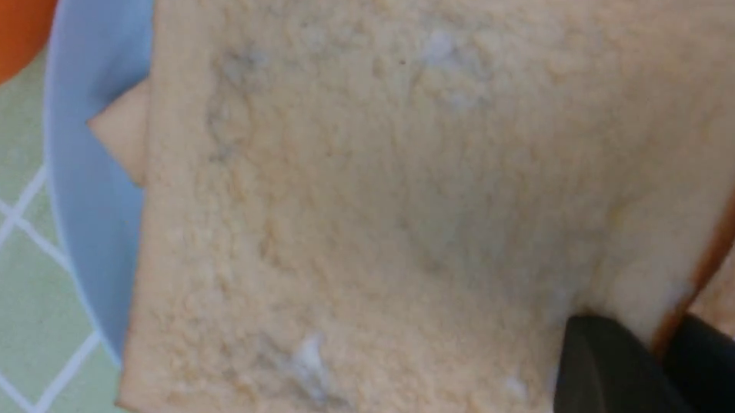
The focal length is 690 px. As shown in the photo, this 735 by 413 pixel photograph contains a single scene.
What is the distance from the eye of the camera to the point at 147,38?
0.555ft

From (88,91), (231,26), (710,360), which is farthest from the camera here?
(88,91)

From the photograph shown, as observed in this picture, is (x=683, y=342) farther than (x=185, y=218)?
No

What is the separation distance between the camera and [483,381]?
0.129 meters

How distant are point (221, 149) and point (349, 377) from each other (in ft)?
0.163

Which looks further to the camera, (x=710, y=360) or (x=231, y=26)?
(x=231, y=26)

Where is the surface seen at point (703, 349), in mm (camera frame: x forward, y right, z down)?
(104, 49, 21)

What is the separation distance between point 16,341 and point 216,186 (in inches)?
4.97

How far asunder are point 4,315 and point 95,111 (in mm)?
86

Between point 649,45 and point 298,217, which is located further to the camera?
point 298,217

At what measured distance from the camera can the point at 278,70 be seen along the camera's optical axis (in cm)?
12.3

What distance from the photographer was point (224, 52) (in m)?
0.124

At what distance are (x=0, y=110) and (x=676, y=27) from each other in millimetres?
182

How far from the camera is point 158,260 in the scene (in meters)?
0.138

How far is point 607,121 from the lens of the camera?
0.112 meters

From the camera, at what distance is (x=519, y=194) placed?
4.69 inches

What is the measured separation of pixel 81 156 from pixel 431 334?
0.103 meters

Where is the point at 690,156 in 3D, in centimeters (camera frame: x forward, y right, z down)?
(10.9, 5.0, -0.8)

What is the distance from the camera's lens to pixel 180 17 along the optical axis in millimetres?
124

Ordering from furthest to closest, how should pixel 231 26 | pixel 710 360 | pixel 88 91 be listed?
pixel 88 91
pixel 231 26
pixel 710 360

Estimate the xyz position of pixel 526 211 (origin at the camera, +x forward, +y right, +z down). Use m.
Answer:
(0.120, 0.027, 0.001)

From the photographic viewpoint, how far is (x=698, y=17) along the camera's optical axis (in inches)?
4.09

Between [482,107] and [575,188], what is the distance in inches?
0.80
